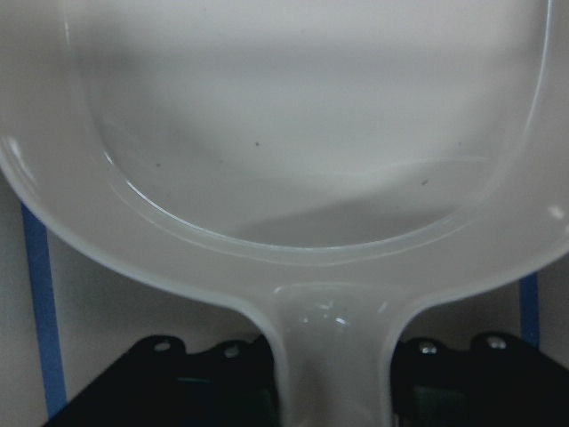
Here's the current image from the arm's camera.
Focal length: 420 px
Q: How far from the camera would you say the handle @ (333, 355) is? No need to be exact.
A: Around 0.12 m.
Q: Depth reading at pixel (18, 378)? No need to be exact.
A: That's 0.19 m.
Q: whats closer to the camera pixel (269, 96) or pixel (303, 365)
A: The closer one is pixel (303, 365).
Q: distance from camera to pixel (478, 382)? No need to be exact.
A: 0.10 m from the camera.
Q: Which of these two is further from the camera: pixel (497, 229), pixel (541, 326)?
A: Pixel (541, 326) is the farther one.
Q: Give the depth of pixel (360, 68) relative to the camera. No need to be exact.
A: 0.18 m from the camera.
